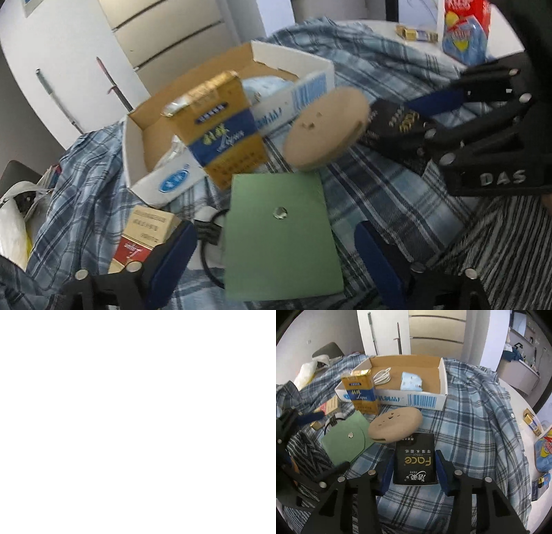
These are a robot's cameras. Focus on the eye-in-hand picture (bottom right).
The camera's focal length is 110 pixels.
The distance from the camera to the spot at (357, 413) comes out to 6.8 inches.
Of the spot at (334, 392) and the spot at (353, 401), the one in front from the camera's view is the spot at (353, 401).
Measured from the camera, the spot at (463, 466) is 5.3 inches away.
From where the picture was taken, the spot at (351, 454) is about 5.5 inches away.
Looking through the camera, the spot at (419, 433) is about 5.0 inches away.
Between the spot at (353, 401) and the spot at (463, 466), the distance is 8.5 inches.
Looking through the camera, the spot at (457, 397) is about 8.5 inches away.
